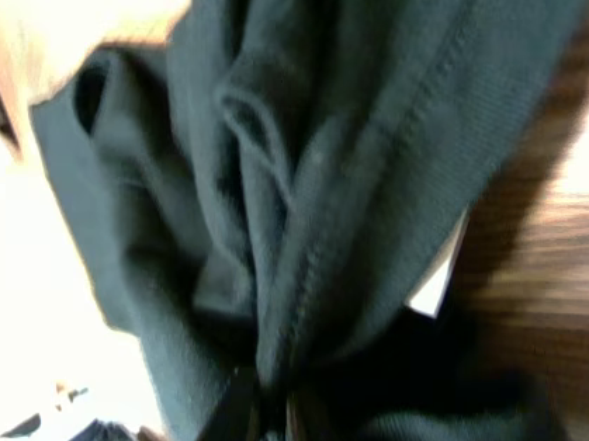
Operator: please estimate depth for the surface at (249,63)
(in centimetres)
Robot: 12.5 centimetres
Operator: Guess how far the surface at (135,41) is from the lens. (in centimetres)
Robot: 21.9 centimetres
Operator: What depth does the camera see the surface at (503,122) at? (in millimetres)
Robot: 106 millimetres
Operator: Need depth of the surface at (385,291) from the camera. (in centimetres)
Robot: 11.7 centimetres
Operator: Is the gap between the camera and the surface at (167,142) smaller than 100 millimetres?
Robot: no
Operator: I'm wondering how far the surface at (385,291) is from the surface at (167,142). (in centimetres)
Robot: 12.9 centimetres
